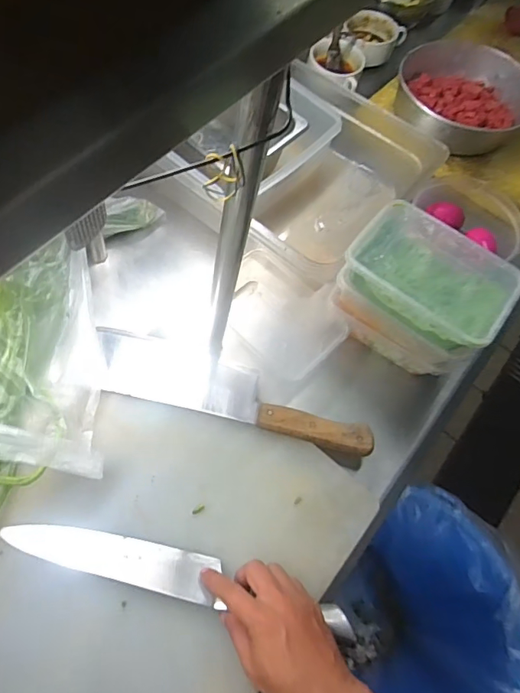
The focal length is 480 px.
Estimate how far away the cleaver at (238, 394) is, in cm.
59.0
